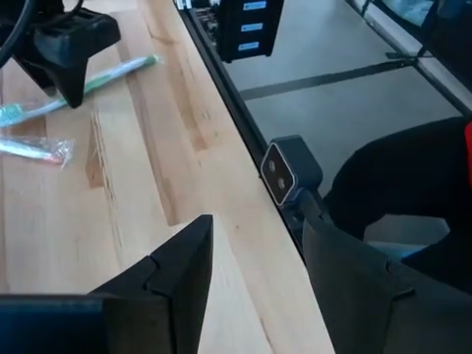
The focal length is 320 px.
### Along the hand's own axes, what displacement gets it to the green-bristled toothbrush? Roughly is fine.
Left by 225 mm, up by 9 mm, forward by 204 mm

